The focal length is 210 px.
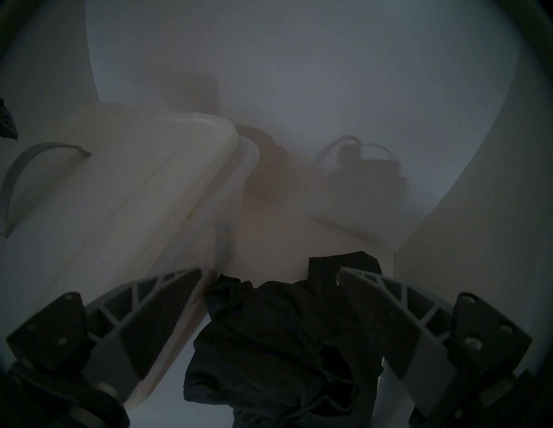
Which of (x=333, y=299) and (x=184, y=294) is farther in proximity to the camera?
(x=333, y=299)

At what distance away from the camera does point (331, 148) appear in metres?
0.388

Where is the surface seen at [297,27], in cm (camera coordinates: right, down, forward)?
(3.7, -27.7, 28.0)

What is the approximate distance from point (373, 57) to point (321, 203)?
29.6 centimetres

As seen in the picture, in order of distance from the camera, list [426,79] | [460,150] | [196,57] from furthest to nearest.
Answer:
[196,57], [460,150], [426,79]

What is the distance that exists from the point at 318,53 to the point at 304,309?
1.199 feet

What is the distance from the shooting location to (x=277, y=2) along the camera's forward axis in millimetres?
264

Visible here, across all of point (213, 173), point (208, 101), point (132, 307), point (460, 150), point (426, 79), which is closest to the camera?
point (132, 307)

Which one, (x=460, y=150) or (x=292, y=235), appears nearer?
(x=460, y=150)

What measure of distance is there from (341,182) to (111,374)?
1.425ft

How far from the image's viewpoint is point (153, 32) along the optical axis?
14.27 inches

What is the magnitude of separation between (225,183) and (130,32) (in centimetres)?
49.2

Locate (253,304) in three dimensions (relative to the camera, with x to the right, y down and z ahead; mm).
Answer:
(-26, 122, 268)

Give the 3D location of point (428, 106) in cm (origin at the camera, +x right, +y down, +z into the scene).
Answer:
(23.1, -15.5, 27.4)

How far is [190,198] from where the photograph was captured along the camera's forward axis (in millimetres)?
189

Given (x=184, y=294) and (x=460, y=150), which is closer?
(x=184, y=294)

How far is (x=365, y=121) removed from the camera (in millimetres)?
332

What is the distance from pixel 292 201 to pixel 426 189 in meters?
0.281

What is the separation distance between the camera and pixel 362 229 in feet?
1.567

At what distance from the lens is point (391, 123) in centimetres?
31.5

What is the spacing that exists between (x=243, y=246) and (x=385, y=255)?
33.2 centimetres

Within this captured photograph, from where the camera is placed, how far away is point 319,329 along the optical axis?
232 millimetres

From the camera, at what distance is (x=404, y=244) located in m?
0.447
